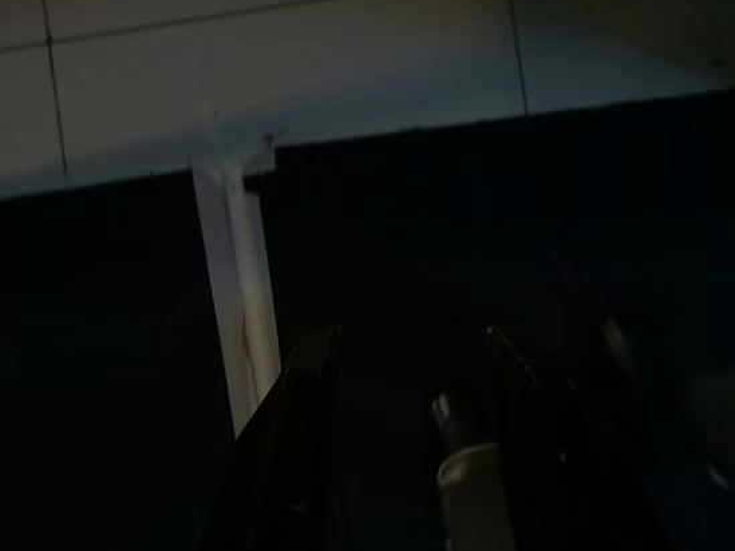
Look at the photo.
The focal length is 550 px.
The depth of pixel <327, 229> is 0.645 m.
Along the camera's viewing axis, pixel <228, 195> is 0.651 m out.
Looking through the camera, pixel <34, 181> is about 0.672 m away.
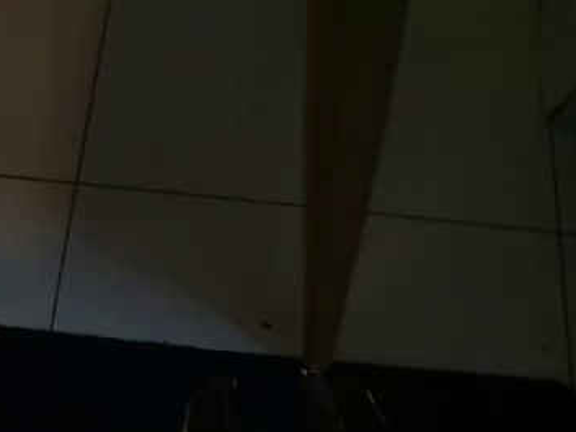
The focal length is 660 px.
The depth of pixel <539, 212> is 0.781 m.
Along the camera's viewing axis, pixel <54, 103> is 0.781 m out.
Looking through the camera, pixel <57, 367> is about 0.650 m away.
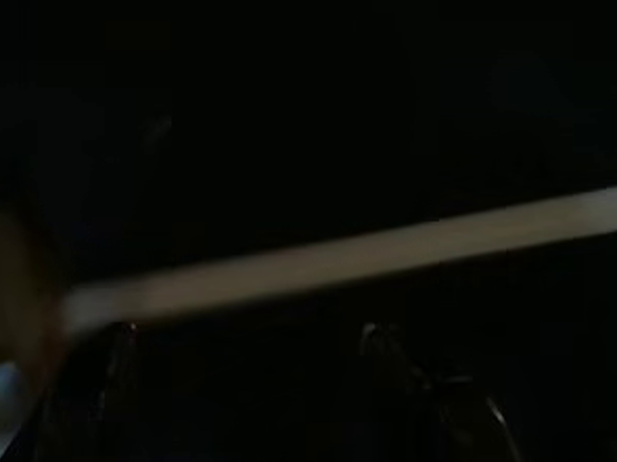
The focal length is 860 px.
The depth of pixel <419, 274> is 0.676 m.
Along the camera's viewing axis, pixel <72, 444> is 0.076 m out.
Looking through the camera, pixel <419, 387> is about 0.091 m away.
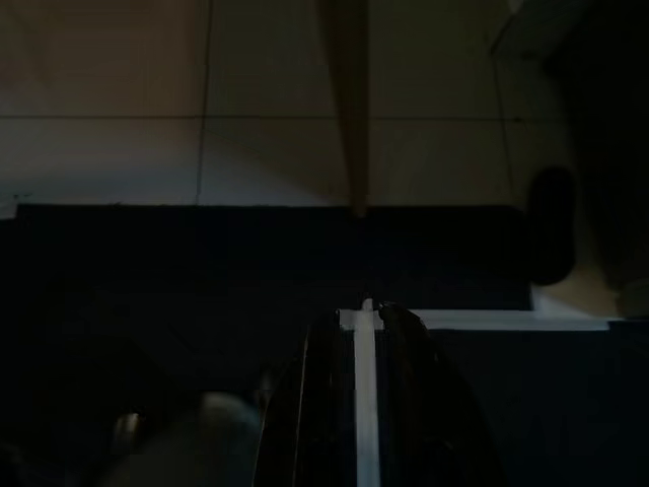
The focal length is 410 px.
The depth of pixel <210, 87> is 0.775 m.
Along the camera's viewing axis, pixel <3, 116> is 0.789 m out.
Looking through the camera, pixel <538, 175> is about 0.707 m away.
